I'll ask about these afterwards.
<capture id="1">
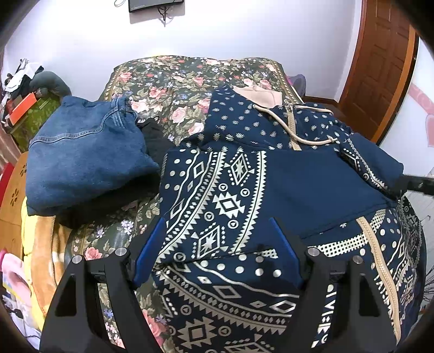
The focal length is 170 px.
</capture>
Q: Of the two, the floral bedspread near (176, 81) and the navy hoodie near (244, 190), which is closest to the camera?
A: The navy hoodie.
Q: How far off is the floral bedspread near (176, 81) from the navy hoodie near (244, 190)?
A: 17.7 inches.
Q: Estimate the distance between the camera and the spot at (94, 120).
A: 9.9 inches.
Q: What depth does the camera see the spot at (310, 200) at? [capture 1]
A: 7.1 inches.
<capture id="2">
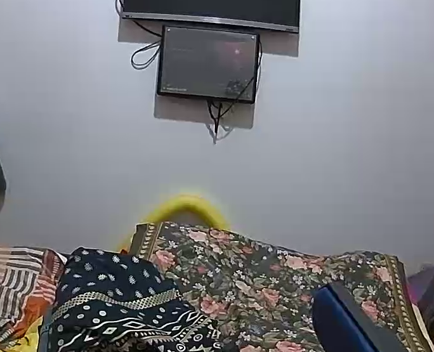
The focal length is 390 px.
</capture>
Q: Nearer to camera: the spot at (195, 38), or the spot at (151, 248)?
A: The spot at (151, 248).
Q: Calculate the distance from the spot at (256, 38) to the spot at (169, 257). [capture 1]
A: 62.3 inches.
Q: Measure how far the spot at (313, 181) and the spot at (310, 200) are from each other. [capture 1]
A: 1.4 inches.
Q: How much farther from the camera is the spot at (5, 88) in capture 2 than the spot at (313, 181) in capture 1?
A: 53.8 inches.
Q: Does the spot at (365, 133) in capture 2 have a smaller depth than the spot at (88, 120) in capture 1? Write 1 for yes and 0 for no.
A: 0
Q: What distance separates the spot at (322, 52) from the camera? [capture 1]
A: 45.7 inches.
